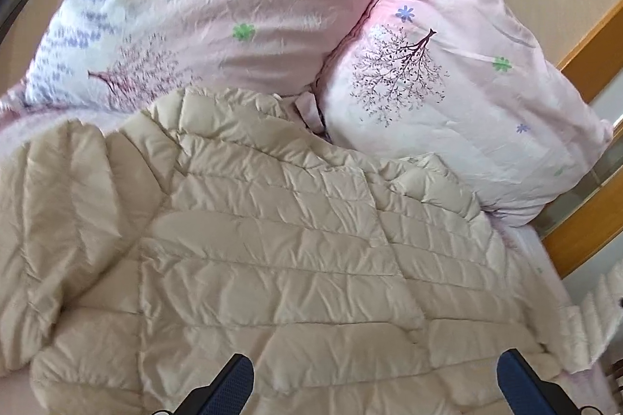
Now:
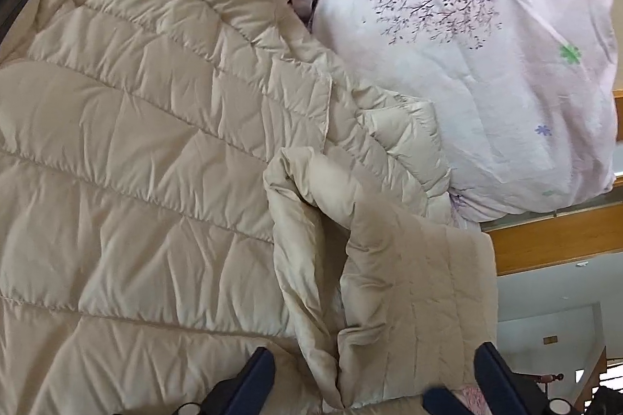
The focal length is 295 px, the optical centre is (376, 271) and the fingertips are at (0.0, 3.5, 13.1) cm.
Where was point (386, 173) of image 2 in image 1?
[426, 216]
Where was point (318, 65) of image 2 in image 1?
[349, 164]
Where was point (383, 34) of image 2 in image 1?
[378, 123]
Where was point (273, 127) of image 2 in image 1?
[343, 213]
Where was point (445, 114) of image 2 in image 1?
[450, 156]
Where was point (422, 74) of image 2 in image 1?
[419, 137]
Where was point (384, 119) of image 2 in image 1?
[408, 180]
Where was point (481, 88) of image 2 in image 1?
[462, 125]
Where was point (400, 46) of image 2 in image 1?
[393, 125]
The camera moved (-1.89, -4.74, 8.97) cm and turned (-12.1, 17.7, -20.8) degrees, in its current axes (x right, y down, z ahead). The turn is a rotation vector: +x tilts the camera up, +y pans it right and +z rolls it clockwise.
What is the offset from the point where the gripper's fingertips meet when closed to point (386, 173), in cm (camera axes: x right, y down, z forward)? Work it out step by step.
Match in image 1: (426, 216)
Lens distortion: too large to triangulate
Depth ≈ 25.1 cm
Right of the camera ≈ 0.8 cm
Down from the camera ≈ -8.7 cm
Offset = (right, down, depth) - fingertips = (0.8, -8.7, 25.1) - (0.0, 3.5, 13.1) = (0.8, -12.2, 12.0) cm
Between the fingers? no
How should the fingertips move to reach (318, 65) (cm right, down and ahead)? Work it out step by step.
Match in image 1: (349, 164)
Lens distortion: too large to triangulate
Depth ≈ 17.4 cm
Right of the camera ≈ -4.3 cm
Down from the camera ≈ -15.1 cm
Offset = (right, down, depth) - fingertips = (-4.3, -15.1, 17.4) - (0.0, 3.5, 13.1) = (-4.3, -18.6, 4.3) cm
Between the fingers? no
